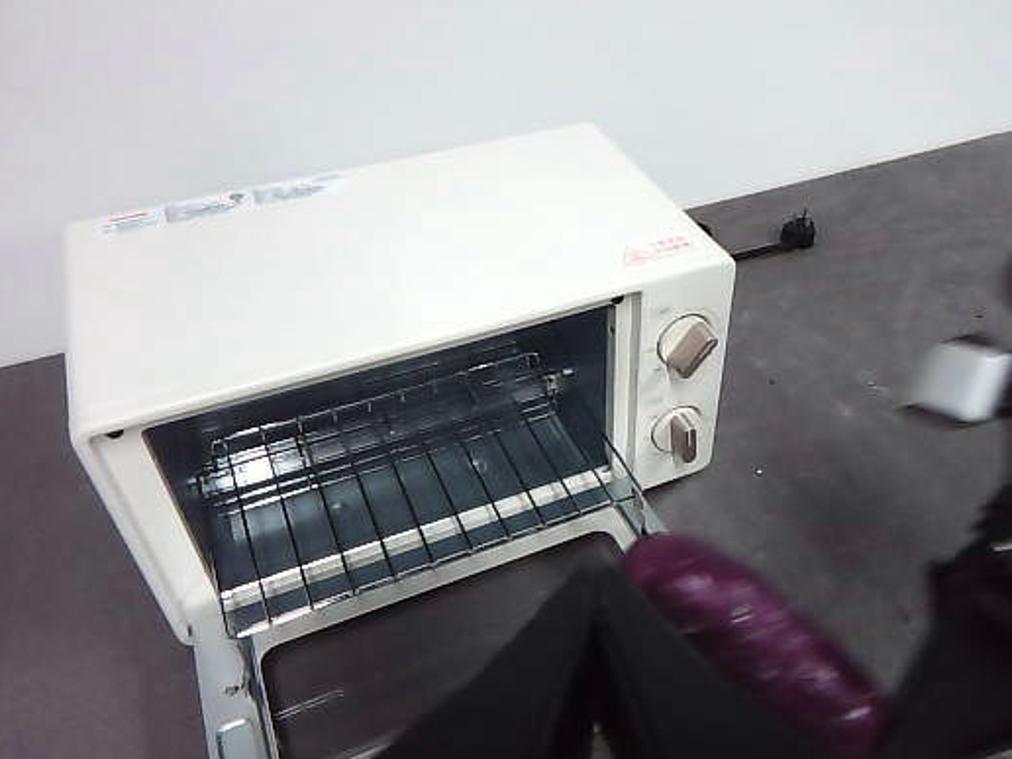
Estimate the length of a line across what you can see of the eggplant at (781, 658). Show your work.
Actual span ≈ 9.2 cm
Opposite edges: (644, 537), (873, 740)
Span in the image = √((873 − 644)² + (740 − 537)²) = 306 px
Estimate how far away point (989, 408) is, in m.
0.33
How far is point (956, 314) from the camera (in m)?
0.83
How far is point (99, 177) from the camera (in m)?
0.72
